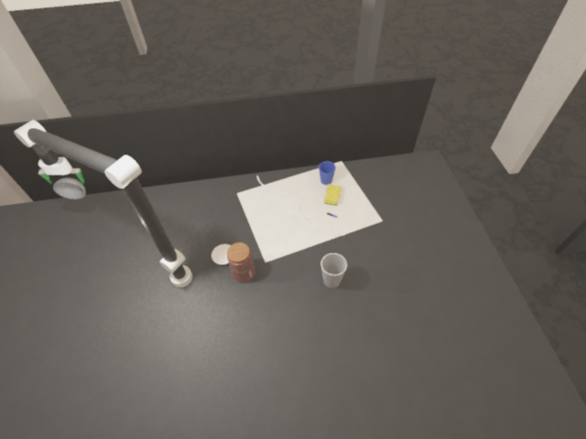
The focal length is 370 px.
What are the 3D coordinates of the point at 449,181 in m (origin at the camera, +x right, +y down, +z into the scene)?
(0.672, -0.164, 1.611)

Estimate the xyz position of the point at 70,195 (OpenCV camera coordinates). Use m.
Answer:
(-0.815, -0.089, 1.367)

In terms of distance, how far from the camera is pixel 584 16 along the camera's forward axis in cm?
201.0

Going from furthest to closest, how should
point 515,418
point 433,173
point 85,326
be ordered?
point 433,173, point 85,326, point 515,418

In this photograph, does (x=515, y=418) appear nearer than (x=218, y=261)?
Yes

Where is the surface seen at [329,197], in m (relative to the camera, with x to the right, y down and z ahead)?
(0.148, -0.092, 1.533)

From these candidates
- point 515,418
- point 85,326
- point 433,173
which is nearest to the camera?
point 515,418

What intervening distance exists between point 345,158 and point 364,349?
1.10m

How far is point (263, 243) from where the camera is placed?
1441 mm

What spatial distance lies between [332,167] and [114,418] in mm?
1167

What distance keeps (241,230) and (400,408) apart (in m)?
0.82

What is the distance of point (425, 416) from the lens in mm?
1069

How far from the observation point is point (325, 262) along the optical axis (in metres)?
1.29

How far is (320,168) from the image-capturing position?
1594 millimetres

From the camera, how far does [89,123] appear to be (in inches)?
63.06

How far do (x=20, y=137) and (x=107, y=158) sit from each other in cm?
38.7

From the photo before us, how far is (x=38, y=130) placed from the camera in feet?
3.57

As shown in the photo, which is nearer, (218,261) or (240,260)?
(240,260)

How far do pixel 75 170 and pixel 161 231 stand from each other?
433 mm

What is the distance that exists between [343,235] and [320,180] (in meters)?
0.29

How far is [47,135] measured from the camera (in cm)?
105.5

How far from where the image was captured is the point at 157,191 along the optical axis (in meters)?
1.62

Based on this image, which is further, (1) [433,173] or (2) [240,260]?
(1) [433,173]
